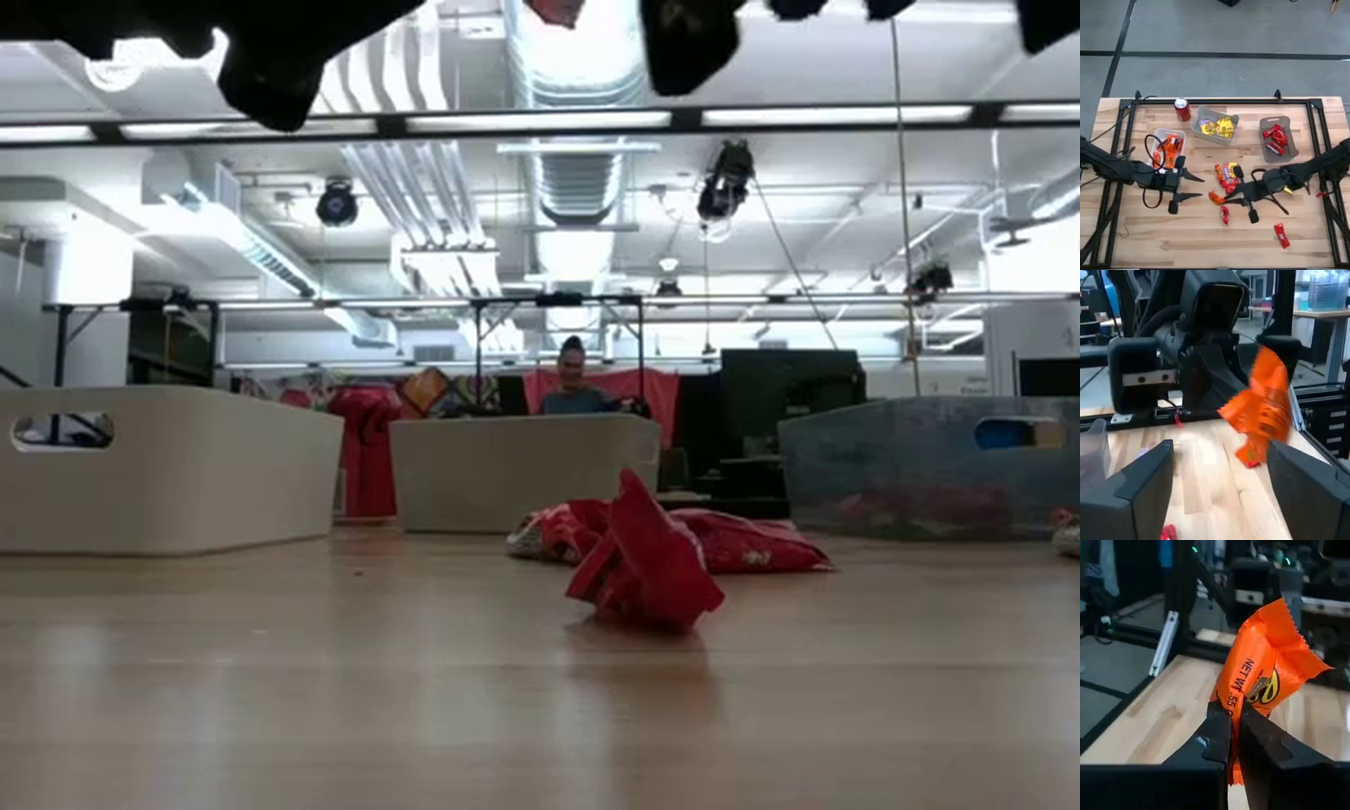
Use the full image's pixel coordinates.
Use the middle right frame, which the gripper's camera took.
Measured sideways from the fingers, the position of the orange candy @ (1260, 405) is 3 centimeters right.
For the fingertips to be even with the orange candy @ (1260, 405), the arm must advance 4 centimeters.
